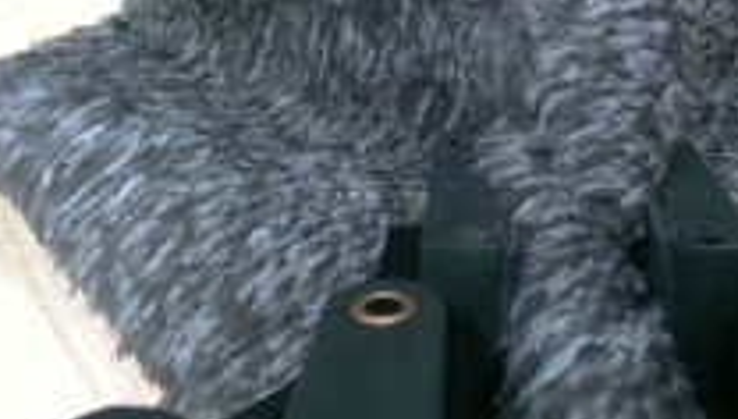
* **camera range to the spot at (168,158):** 0.100 m
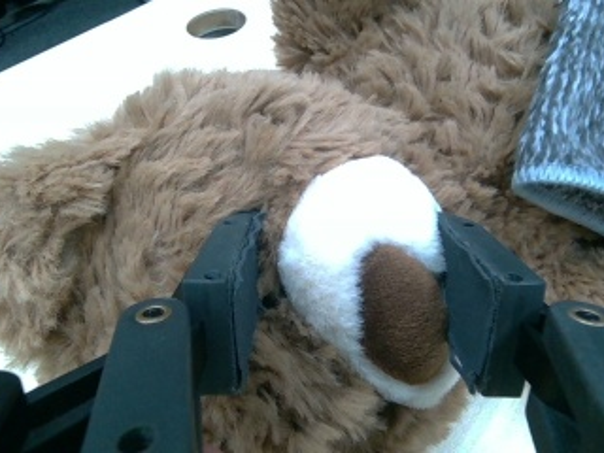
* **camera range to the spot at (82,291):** 0.105 m
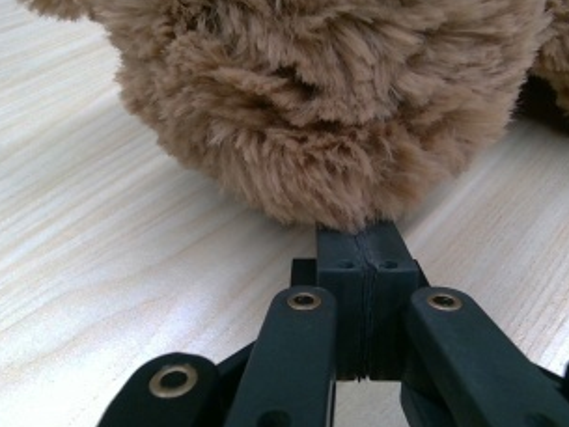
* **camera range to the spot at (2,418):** 0.115 m
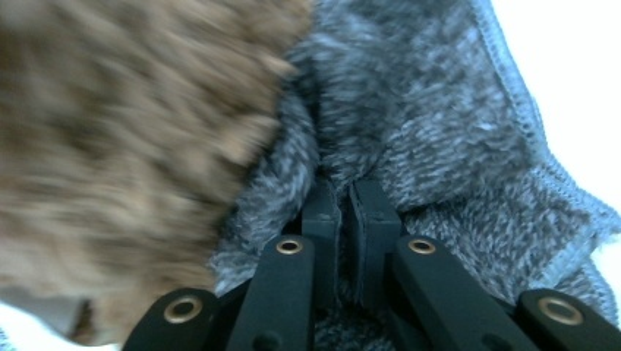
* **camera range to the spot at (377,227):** 0.074 m
